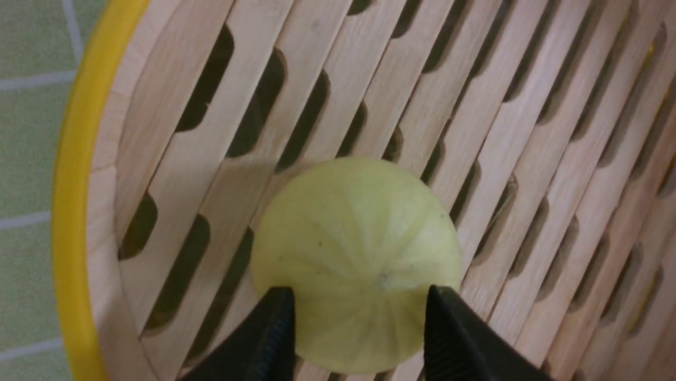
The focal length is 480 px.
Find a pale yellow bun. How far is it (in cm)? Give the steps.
Location: (356, 249)
Edges: (299, 174), (417, 352)
Size in pixels = sqrt((417 - 299)^2 + (352 - 174)^2) = 214 px
Physical size: about 5.5 cm
Distance from the camera = focal length * physical size / size in pixels = 480 * 5.5 / 214 = 12.3 cm
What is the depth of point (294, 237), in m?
0.117
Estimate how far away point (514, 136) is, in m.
0.156
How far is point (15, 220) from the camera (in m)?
0.140
